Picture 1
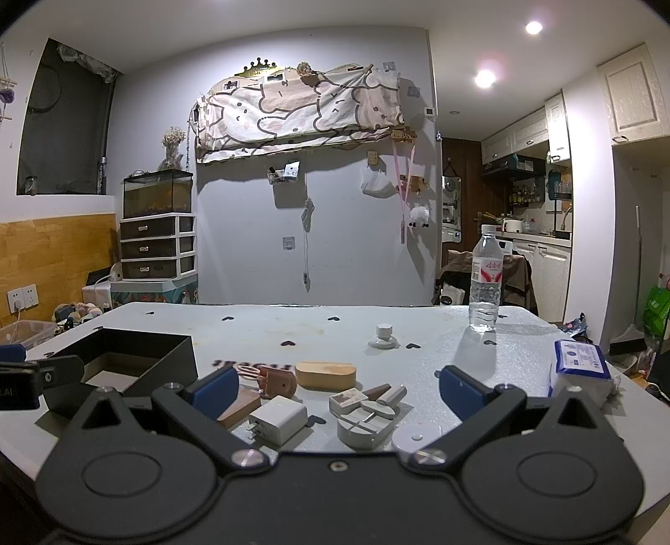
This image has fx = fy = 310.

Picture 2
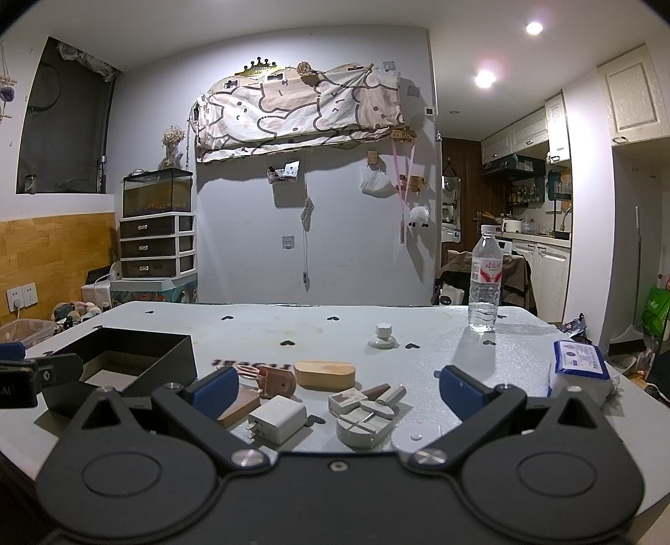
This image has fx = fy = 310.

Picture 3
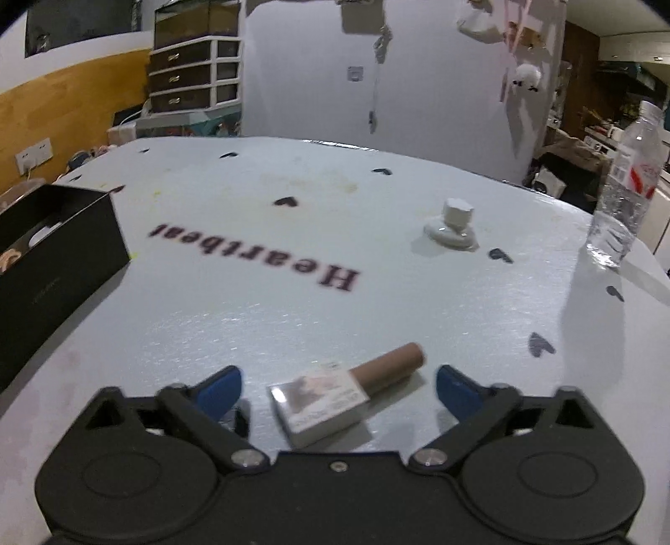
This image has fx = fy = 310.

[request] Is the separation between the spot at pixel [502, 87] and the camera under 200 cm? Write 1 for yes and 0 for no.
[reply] 1
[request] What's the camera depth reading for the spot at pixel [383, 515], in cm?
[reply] 4.1 cm
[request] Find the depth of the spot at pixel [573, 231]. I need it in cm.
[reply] 35.9 cm
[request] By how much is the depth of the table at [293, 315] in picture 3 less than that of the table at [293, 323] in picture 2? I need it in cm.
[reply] 49.4 cm
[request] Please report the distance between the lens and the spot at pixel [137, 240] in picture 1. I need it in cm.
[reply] 119.7 cm
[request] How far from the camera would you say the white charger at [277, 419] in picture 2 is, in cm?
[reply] 30.8 cm
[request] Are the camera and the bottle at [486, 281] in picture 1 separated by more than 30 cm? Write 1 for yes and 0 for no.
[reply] 1
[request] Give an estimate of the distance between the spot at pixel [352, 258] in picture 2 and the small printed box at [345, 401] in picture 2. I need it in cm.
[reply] 109.0 cm
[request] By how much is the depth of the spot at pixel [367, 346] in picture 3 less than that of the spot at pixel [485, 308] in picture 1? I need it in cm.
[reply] 43.6 cm
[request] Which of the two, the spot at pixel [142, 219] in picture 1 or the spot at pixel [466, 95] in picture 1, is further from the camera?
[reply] the spot at pixel [466, 95] in picture 1
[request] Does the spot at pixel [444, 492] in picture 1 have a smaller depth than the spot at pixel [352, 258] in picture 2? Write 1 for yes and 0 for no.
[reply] 1
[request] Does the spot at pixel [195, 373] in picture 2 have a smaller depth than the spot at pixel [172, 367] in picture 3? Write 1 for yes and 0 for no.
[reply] 0
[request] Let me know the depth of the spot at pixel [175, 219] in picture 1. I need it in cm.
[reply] 120.1 cm
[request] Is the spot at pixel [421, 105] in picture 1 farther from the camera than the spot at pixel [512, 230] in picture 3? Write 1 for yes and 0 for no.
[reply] 1
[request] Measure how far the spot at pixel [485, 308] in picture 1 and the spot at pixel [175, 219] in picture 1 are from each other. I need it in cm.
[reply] 123.5 cm
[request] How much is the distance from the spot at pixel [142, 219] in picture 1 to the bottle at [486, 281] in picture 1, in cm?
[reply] 137.0 cm
